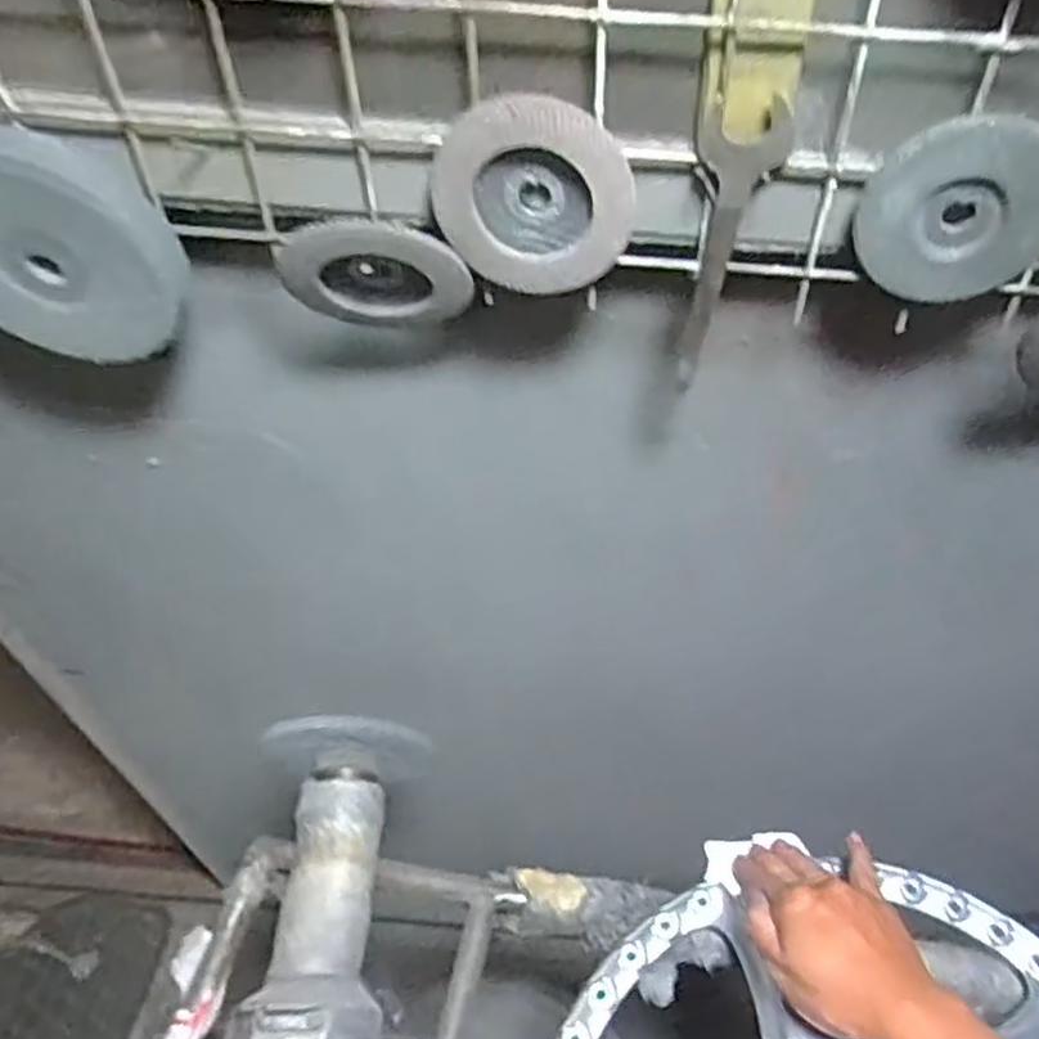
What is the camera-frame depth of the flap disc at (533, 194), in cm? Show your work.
Edges: (428, 194), (635, 194)
Physical size across the view ~ 9.7 cm
Apparent size = 635 - 428 = 207 px
Focal length ~ 850 px
Depth = focal length * physical size / apparent size = 850 * 9.7 / 207 = 39.8 cm
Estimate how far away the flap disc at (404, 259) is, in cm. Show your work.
Edges: (273, 258), (475, 289)
Physical size across the view ~ 10.5 cm
Apparent size = sqrt((475 - 273)**2 + (289 - 258)**2) = 204 px
Depth = focal length * physical size / apparent size = 850 * 10.5 / 204 = 43.8 cm
